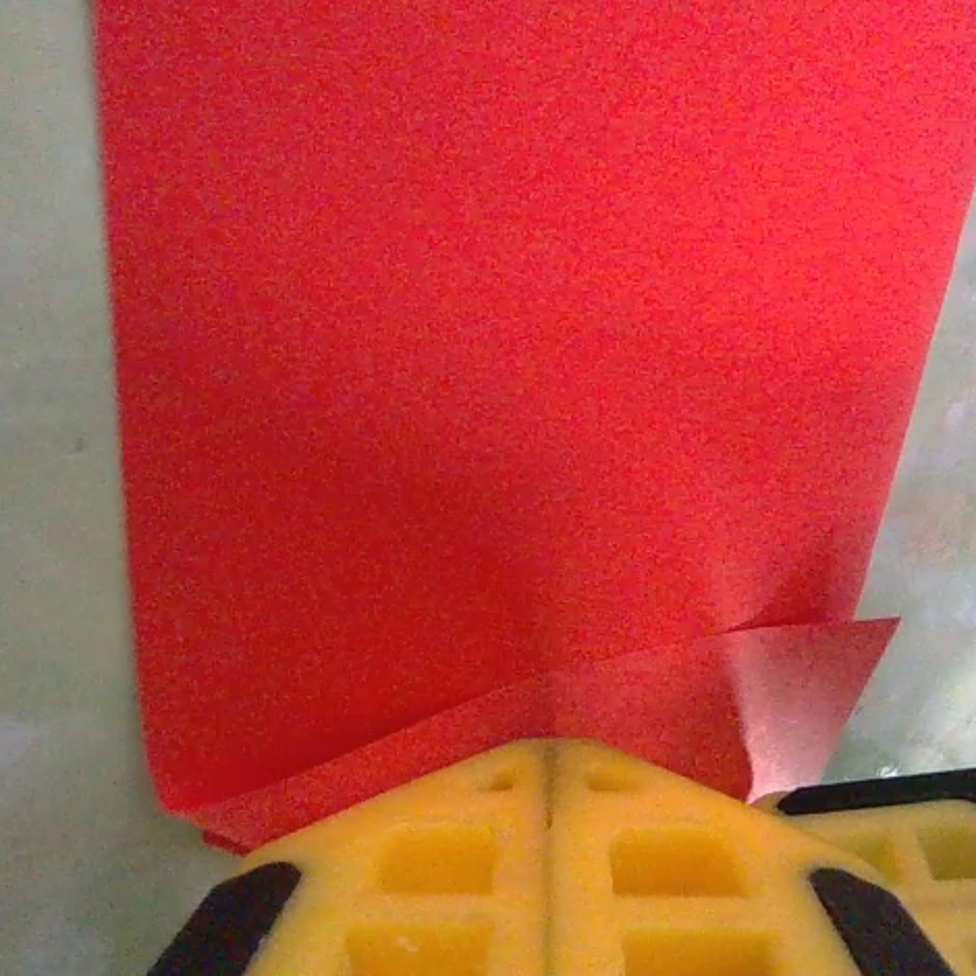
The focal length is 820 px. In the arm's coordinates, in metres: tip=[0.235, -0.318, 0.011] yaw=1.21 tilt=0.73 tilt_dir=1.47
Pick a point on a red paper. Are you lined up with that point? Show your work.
Red paper: pixel (528, 291)
Where the gripper would land if lowered vertically: (549, 732)
Offset right in the picture ≈ -0.004 m
Offset up in the picture ≈ 0.051 m
Picture right, in the arm's axes = (cos(yaw), sin(yaw)) = (cos(1.21), sin(1.21)) = (0.353, 0.936)
Picture up, in the arm's axes = (-sin(yaw), cos(yaw)) = (-0.936, 0.353)
Move = offset right · picture right + offset up · picture up = -0.004 · (0.353, 0.936) + 0.051 · (-0.936, 0.353) = (-0.049, 0.014) m
New position = tip + move = (0.235, -0.318) + (-0.049, 0.014) = (0.186, -0.304) m
Length of the move = √((-0.049)² + 0.014²) = 0.051 m
Lined up (within 0.02 m)? 0.051 ≥ 0.02, so no
